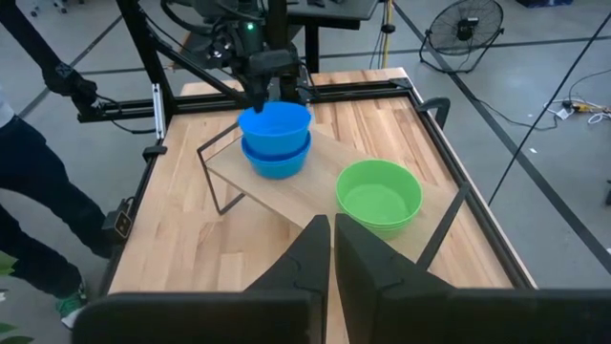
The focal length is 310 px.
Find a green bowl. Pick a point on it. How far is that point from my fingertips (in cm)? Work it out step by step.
Where the fingertips would meet: pixel (333, 226), depth ≈ 10.9 cm
Green bowl: pixel (378, 189), depth ≈ 48.1 cm
Ahead = object depth - fingertip depth = 48.1 - 10.9 = 37.2 cm
Right of the fingertips ≈ 10.6 cm
Down from the fingertips ≈ 0.6 cm
Straight-line distance = √(ahead² + right² + down²) = √(37.2² + 10.6² + 0.6²) = 38.7 cm
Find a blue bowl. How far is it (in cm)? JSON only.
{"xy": [270, 168], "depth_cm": 50.7}
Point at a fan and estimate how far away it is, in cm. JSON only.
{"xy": [465, 30], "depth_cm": 255.1}
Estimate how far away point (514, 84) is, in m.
2.550
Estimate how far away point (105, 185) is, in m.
1.892
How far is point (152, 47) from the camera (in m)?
0.793
